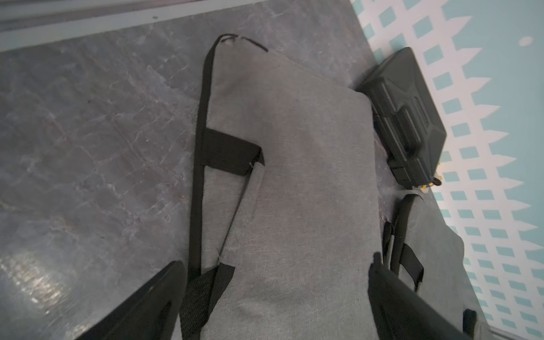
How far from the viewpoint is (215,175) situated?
0.19 metres

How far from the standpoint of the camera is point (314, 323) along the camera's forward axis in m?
0.22

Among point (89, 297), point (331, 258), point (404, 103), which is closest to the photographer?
point (89, 297)

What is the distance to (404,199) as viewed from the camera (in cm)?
40.8

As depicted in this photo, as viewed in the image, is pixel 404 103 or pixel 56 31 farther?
pixel 404 103

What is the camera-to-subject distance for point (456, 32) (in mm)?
386

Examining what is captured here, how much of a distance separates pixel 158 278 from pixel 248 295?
0.13 metres

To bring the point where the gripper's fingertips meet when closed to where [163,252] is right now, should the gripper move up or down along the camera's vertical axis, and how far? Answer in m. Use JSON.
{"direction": "down", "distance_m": 0.028}

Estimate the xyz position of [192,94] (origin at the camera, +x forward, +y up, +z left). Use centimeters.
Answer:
(22.0, 7.8, 9.3)

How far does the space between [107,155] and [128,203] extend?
0.04m

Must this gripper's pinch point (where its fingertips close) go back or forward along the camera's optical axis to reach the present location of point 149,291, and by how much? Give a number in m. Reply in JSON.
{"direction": "back", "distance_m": 0.021}

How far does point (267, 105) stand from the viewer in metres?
0.23

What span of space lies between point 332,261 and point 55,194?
286mm

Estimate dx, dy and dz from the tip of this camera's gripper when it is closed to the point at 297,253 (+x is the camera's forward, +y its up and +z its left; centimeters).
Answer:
(12.4, -4.4, -2.8)

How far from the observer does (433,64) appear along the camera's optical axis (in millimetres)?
434

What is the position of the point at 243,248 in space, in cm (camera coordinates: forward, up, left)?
(19.2, -7.8, 3.0)

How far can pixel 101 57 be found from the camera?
18.2cm

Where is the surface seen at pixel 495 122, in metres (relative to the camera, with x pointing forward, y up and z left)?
(0.416, 0.090, -0.490)

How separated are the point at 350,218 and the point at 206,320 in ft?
0.70

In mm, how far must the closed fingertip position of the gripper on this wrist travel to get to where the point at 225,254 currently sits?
100

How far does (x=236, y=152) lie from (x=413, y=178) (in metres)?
0.38

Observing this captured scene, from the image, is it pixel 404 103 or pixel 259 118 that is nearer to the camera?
pixel 259 118

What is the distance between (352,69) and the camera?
0.41 metres

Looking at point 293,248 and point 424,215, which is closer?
point 293,248

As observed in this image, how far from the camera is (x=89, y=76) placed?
0.17m

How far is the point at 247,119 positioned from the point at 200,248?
132mm

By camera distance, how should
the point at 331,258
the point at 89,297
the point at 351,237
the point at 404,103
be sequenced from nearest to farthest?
the point at 89,297
the point at 331,258
the point at 351,237
the point at 404,103
